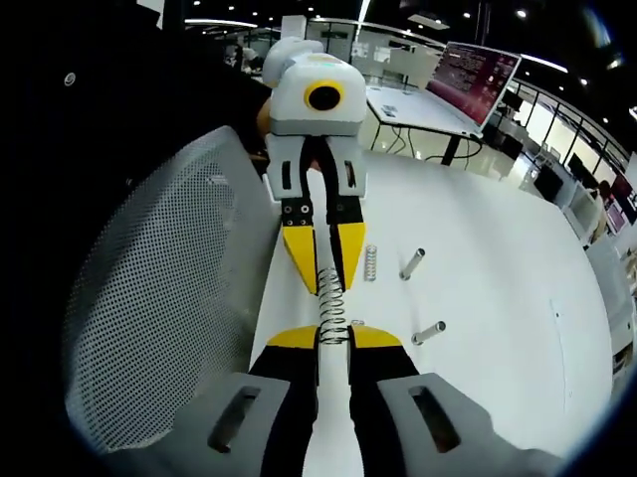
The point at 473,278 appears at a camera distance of 283 millimetres.
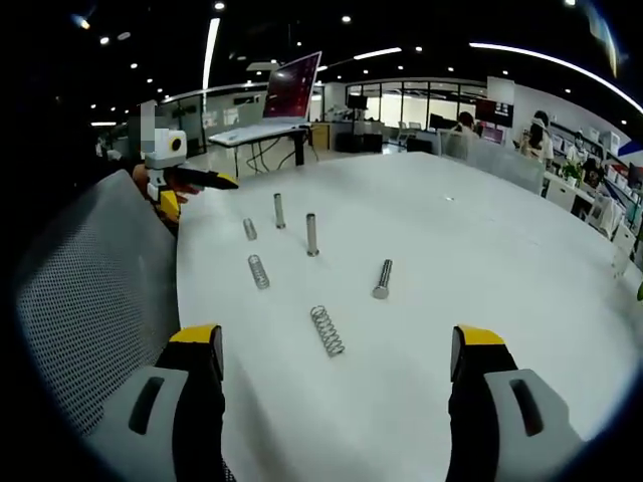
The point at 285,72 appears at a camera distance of 587 millimetres.
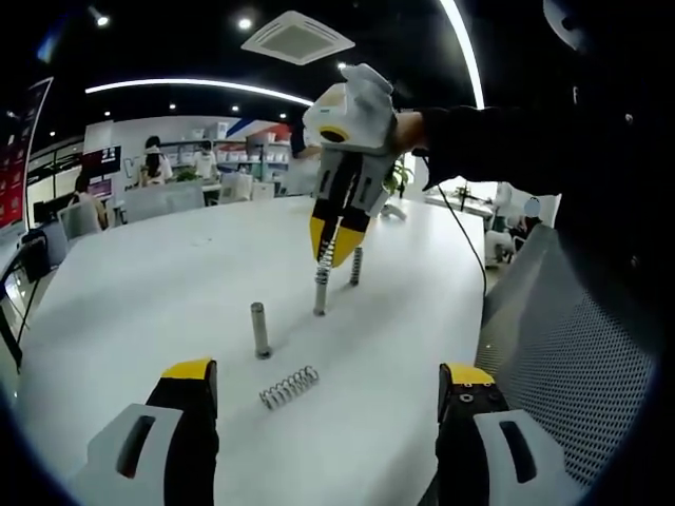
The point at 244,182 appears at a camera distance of 2665 millimetres.
